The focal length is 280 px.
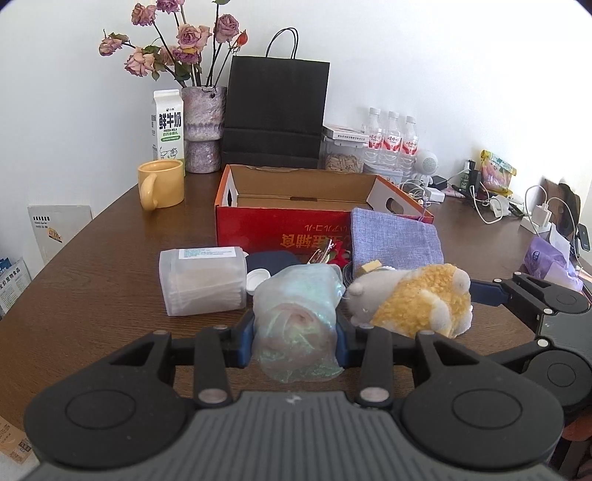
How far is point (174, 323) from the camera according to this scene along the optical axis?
25.7cm

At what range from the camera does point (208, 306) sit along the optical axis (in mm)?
268

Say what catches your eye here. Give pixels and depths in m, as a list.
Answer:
- table (92, 281): 0.288 m
- milk carton (168, 125): 0.587 m
- yellow mug (161, 184): 0.467 m
- black paper bag (275, 111): 0.646 m
- red box (281, 225): 0.364 m

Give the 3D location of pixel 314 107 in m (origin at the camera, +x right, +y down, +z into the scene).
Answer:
(0.050, -0.355, 0.641)

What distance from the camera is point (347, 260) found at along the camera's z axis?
0.333 m

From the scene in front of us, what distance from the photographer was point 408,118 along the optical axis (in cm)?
73.6

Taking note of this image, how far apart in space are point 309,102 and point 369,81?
0.777 ft

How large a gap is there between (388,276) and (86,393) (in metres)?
0.199

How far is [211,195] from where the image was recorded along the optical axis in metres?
0.572

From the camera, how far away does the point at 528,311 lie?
0.139 metres

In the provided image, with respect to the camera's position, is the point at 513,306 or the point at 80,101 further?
the point at 80,101

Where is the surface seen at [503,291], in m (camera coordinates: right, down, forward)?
(0.166, 0.035, 0.172)

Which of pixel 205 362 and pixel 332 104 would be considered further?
pixel 332 104

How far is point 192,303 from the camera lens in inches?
10.16

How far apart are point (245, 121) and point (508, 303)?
0.681 metres

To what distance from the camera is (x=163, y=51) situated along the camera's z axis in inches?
20.76

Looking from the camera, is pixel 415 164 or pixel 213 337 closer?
pixel 213 337

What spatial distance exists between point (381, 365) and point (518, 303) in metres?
0.162
